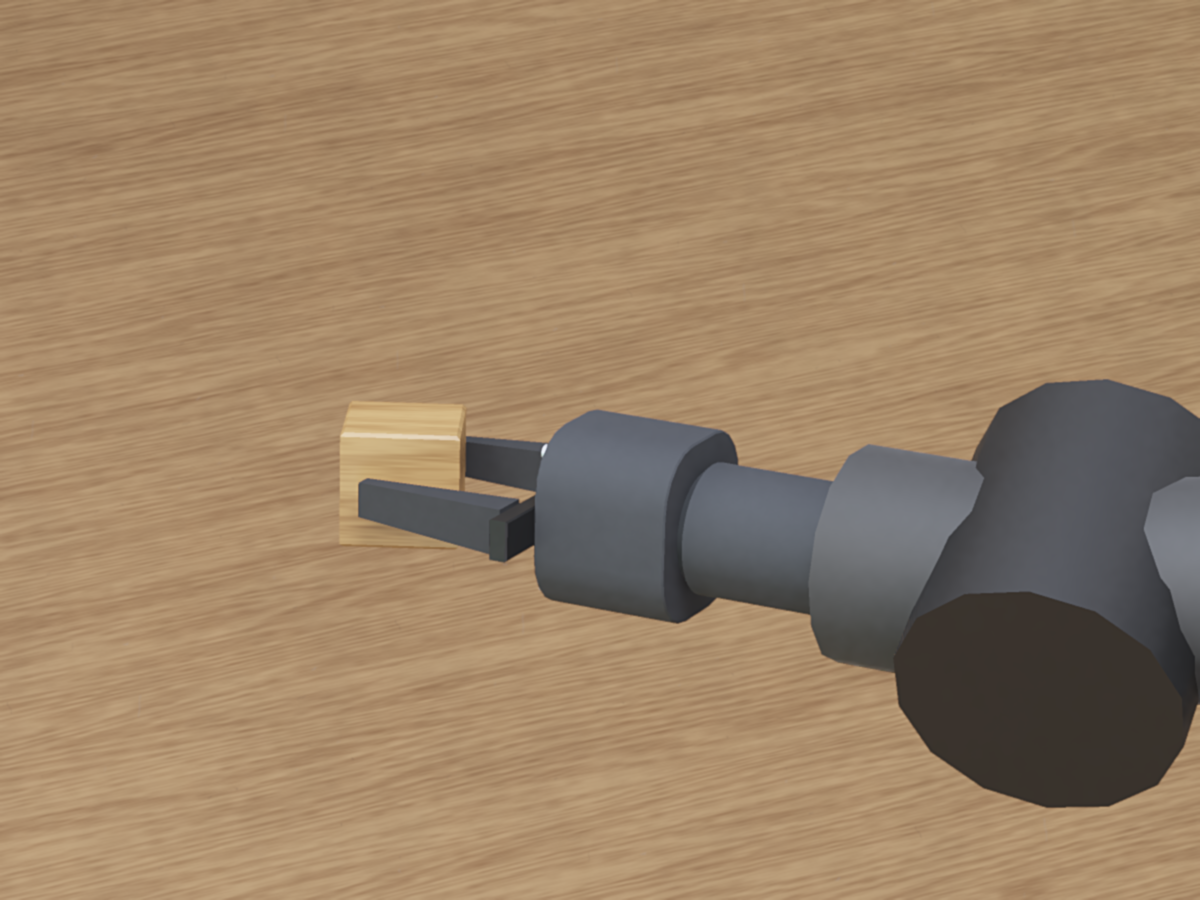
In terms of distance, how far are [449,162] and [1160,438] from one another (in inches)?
69.79

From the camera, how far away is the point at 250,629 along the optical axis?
105.11 inches

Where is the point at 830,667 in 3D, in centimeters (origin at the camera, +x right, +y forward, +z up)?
(14.1, 268.7, -13.3)

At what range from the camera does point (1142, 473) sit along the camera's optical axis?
123.8 cm

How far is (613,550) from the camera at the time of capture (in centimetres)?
129.6

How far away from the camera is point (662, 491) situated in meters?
1.286

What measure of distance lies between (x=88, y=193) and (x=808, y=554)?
1.726 m

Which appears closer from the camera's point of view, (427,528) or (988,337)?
(427,528)

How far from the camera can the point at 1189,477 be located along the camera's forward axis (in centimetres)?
124.6

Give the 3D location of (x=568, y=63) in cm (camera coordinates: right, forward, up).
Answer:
(-2.2, 307.8, 27.1)

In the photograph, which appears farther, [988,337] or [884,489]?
[988,337]

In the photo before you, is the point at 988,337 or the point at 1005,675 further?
the point at 988,337

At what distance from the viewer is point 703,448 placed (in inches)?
51.31

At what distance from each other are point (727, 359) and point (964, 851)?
1.418 feet

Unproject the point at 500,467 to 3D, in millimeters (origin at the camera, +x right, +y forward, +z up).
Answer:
(-31, 1366, -5)

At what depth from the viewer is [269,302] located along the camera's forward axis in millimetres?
2879

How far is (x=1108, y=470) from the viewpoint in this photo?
1238 millimetres

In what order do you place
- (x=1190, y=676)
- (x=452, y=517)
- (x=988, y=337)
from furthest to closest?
(x=988, y=337), (x=452, y=517), (x=1190, y=676)

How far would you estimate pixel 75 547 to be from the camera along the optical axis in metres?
2.707

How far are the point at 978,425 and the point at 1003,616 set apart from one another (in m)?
1.646

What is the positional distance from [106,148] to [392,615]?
46.8 cm

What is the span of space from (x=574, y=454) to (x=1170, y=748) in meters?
0.201

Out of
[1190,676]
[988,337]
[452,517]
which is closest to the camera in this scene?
[1190,676]
